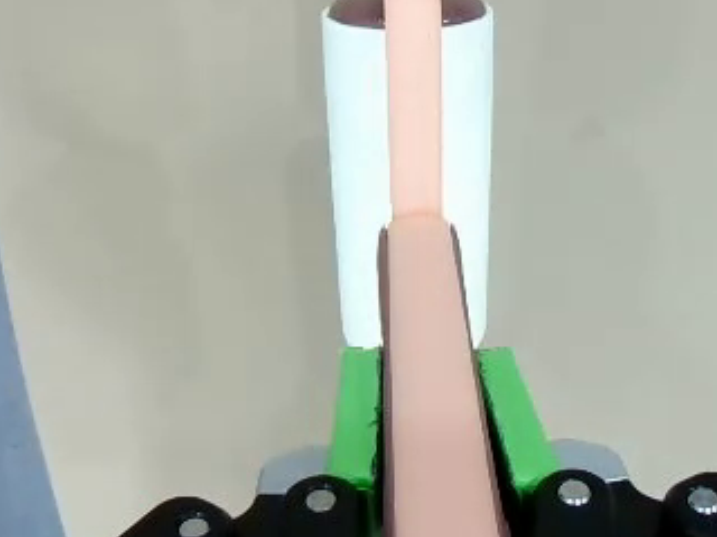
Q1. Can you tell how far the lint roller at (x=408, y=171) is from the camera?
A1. roughly 17.4 cm

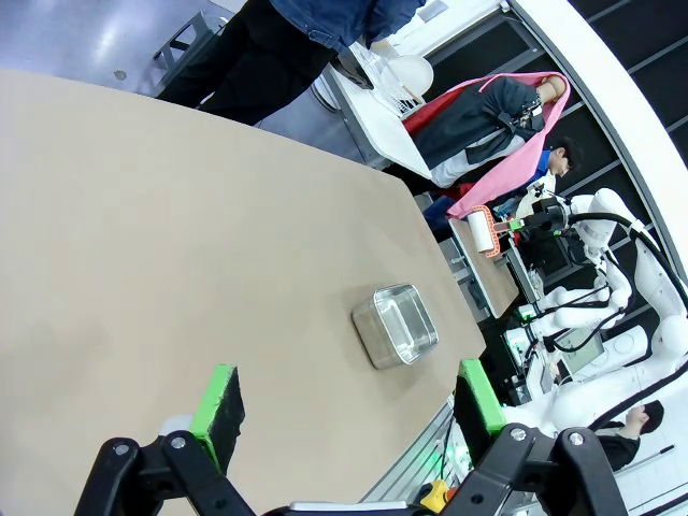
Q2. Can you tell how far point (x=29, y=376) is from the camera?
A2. roughly 21.9 cm

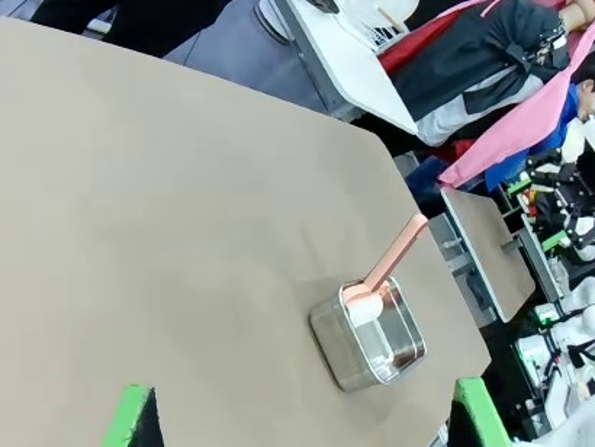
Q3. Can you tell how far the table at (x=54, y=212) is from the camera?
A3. roughly 39.4 cm

